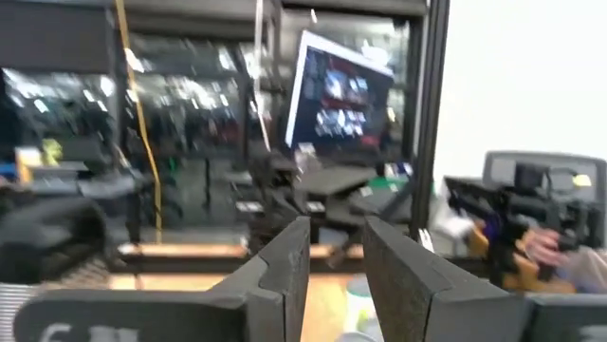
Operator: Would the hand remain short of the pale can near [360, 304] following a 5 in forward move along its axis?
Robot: yes
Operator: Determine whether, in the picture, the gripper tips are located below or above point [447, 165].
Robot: below
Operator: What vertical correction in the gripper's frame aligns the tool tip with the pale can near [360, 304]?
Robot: down 12.1 in
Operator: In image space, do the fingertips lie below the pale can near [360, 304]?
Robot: no
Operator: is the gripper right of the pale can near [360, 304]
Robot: no
